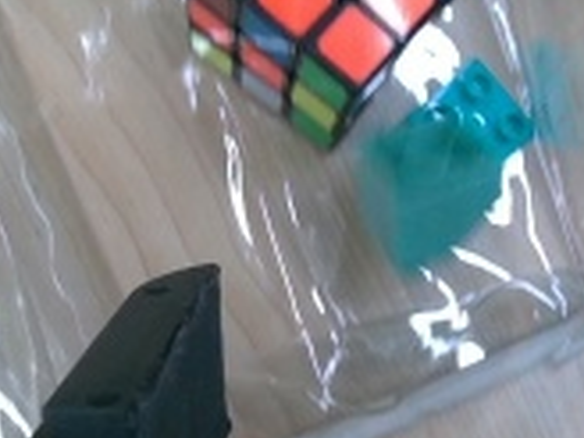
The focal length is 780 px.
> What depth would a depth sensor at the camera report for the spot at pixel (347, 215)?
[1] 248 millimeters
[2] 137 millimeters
1
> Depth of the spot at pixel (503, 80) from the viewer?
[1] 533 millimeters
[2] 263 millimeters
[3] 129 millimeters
2
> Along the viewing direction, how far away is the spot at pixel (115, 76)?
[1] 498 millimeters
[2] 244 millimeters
2
